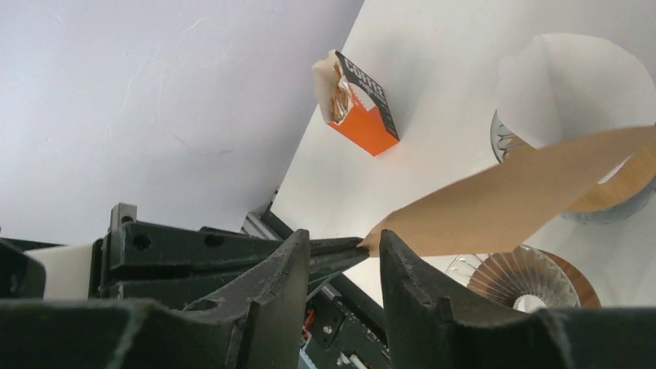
Question: Distance between end-effector fingertips and the white paper coffee filter at x=577, y=85?
Answer: My estimate: 243 mm.

